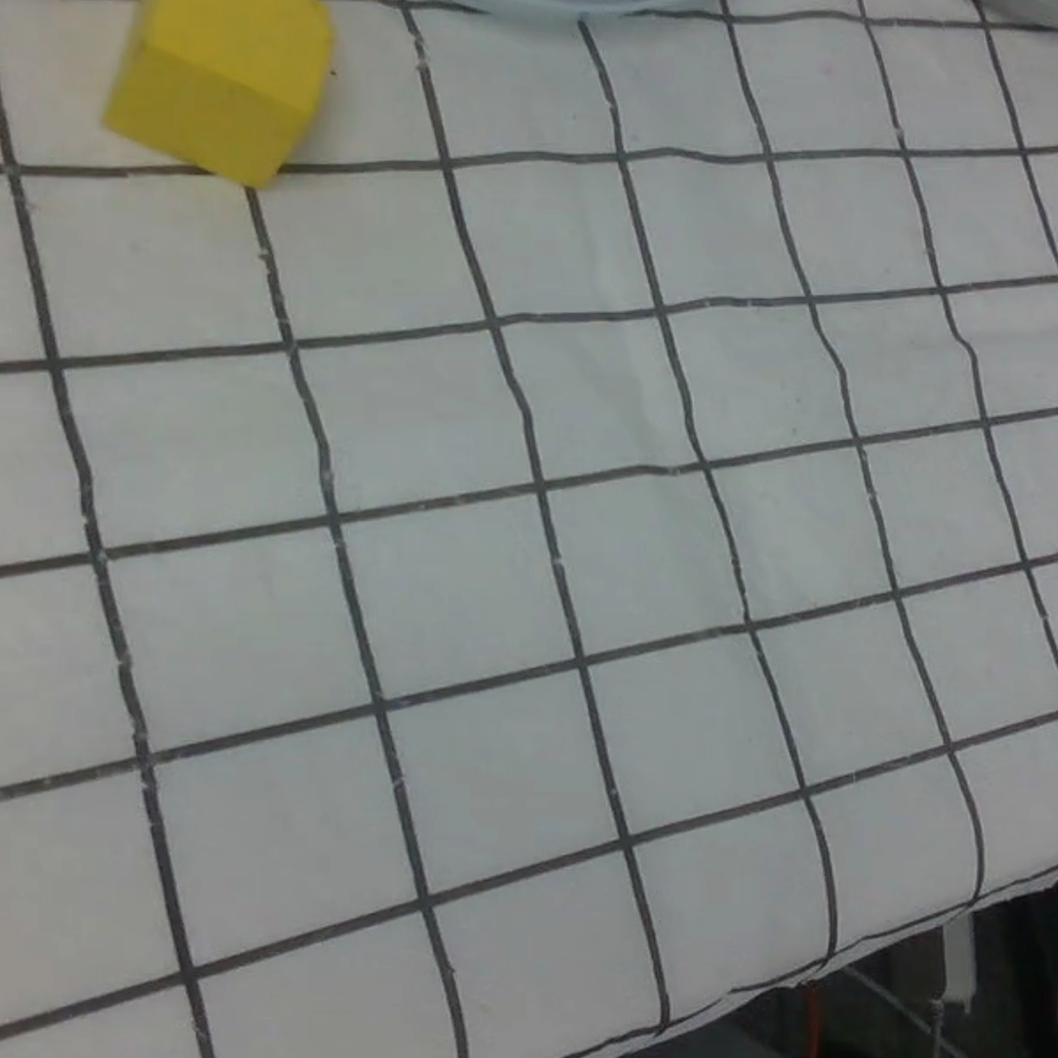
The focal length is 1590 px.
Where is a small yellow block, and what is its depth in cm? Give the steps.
Position in the image: (228, 55)
Opposite edges: (139, 10), (321, 90)
Span in the image = sqrt((321 - 139)^2 + (90 - 10)^2) = 199 px
Actual span ≈ 3.6 cm
Distance from the camera = focal length * actual span / span in the image = 1590 * 3.6 / 199 = 28.8 cm
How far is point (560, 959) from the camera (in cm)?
32.2
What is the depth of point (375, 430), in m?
0.332
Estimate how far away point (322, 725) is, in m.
0.310
